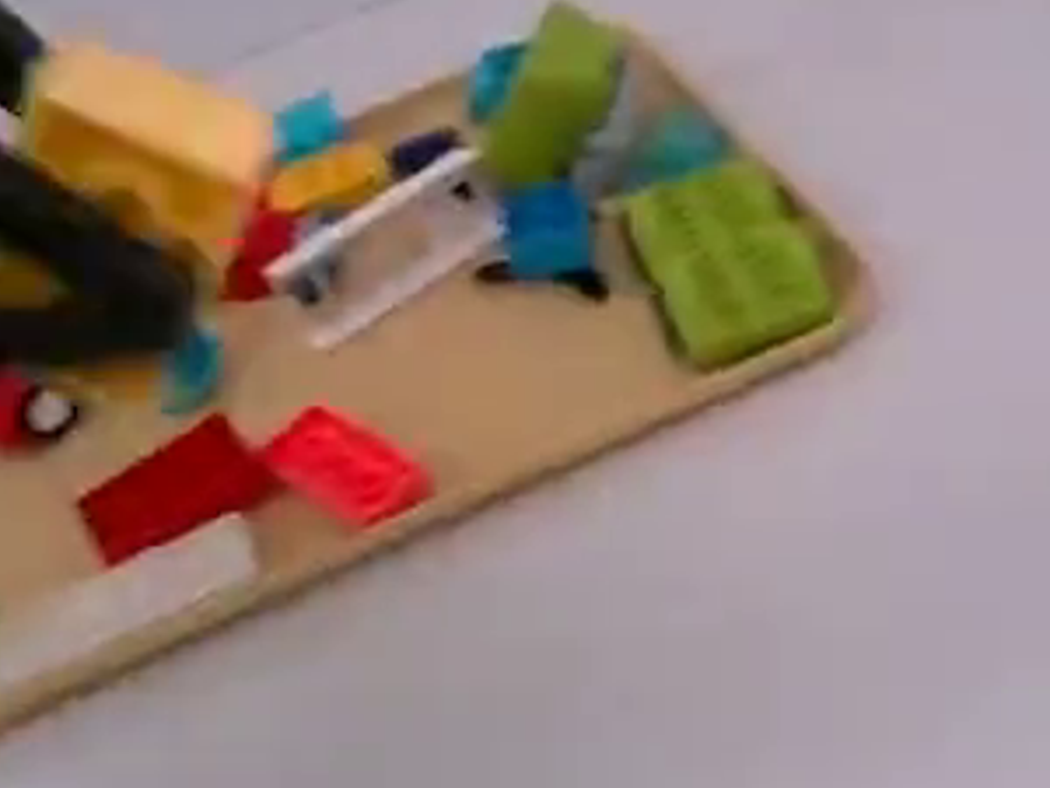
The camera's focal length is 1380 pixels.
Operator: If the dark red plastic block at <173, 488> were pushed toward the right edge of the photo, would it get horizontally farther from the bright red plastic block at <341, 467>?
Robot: No
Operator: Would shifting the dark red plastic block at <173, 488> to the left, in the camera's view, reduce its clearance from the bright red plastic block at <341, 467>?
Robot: No
